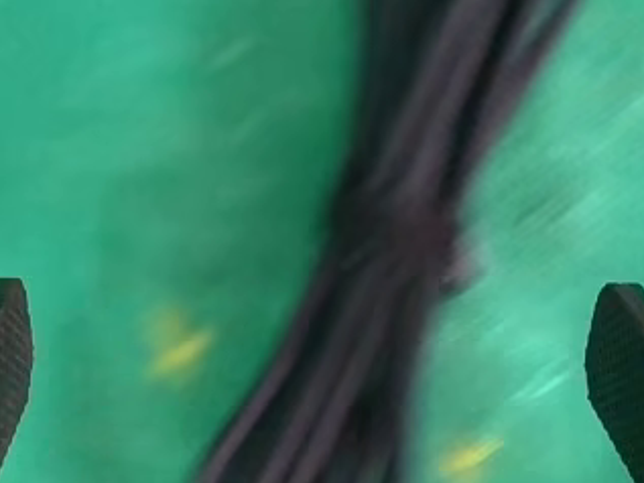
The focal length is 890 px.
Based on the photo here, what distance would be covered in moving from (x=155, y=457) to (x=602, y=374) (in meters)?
0.09

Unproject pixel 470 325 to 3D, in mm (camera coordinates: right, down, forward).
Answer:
(29, 17, 179)

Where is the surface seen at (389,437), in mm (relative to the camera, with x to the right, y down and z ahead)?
(13, 38, 174)

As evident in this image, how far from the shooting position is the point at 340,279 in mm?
168

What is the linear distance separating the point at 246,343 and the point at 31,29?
74mm

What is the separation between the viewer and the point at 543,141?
0.570 feet

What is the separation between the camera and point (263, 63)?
169 millimetres

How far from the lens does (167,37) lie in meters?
0.17

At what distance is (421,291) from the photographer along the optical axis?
170mm

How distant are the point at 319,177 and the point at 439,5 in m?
0.04

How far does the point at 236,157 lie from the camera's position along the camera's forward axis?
0.561 ft

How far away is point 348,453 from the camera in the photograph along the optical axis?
17.3 centimetres

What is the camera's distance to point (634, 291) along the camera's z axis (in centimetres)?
15.0

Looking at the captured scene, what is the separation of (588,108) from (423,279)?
1.80 inches

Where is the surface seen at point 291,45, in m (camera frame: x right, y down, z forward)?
(-0.006, -0.037, 0.168)

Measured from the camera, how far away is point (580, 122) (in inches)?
6.83

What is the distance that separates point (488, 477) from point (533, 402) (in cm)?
1.8

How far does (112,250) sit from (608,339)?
9.3cm
